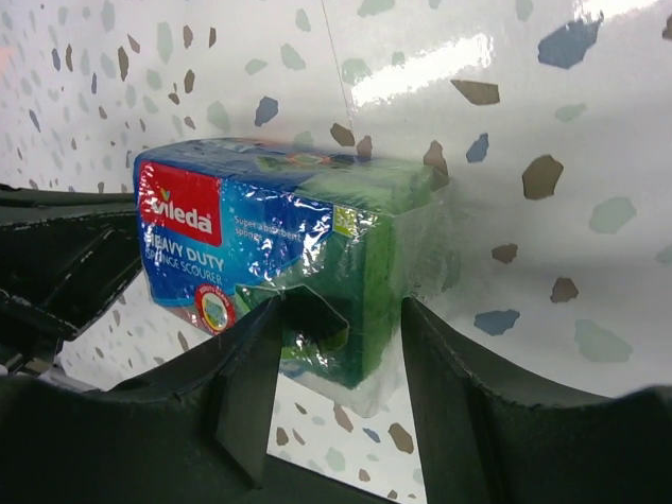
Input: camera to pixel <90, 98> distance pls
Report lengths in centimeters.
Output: The camera is 30.8 cm from pixel <90, 98>.
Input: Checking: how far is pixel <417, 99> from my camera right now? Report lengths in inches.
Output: Close to 6.3 in.
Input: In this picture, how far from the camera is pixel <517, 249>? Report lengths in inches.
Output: Close to 6.1 in.
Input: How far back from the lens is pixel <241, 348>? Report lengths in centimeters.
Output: Pixel <241, 348> sits about 9.6 cm away.
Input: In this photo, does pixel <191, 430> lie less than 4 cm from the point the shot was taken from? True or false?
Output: false
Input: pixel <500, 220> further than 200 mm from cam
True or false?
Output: false
